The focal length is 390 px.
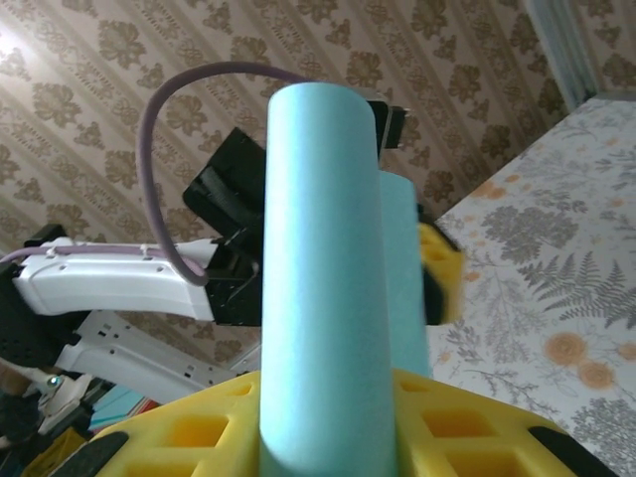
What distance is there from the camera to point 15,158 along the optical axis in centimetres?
62.7

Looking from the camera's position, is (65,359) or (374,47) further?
(374,47)

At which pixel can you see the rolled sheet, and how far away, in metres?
[323, 279], 0.065 metres

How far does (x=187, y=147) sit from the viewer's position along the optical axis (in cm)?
66.6

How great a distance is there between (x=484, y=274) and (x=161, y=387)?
0.454 metres

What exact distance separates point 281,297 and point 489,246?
59.9 cm

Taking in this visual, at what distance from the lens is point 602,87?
717mm

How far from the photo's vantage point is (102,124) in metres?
0.632

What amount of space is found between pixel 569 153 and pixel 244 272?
1.935 ft

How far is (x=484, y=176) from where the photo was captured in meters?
0.802

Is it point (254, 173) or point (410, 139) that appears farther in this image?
point (410, 139)

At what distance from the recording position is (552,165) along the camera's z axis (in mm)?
642

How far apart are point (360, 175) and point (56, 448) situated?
606 millimetres

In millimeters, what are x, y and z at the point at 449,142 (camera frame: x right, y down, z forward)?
(253, -188, 760)

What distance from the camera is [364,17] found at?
64.6cm

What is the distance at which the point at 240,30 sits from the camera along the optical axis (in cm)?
61.9

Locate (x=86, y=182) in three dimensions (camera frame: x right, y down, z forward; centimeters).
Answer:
(-40.2, -9.6, 66.0)

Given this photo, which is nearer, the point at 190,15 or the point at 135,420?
the point at 135,420
